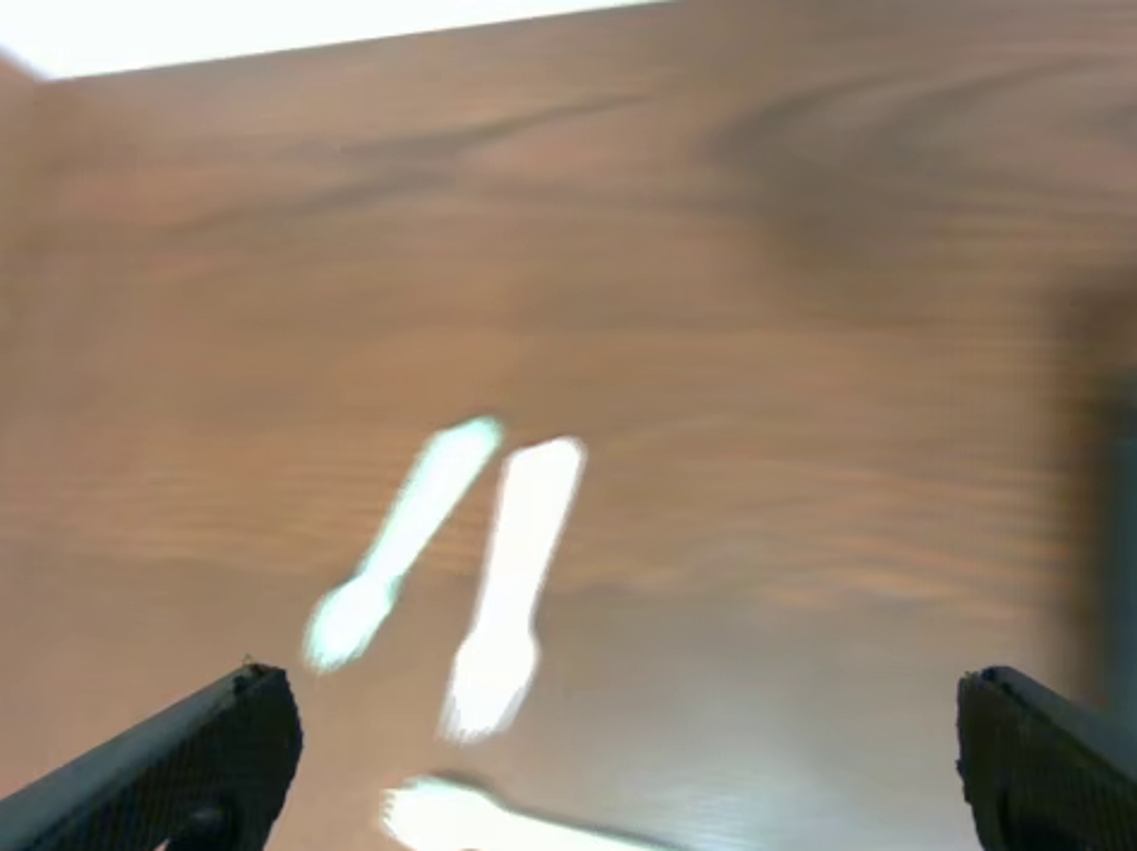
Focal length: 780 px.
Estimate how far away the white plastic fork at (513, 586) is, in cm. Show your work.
True size ~ 16.7 cm
Endpoints: (476, 738), (551, 438)
Size in the image = sqrt((551 - 476)**2 + (738 - 438)**2) = 309 px
Distance from the camera = focal length * true size / size in the image = 780 * 16.7 / 309 = 42.2 cm
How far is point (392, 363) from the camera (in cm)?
46.9
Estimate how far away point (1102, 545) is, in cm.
35.9
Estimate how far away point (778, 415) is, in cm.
40.6
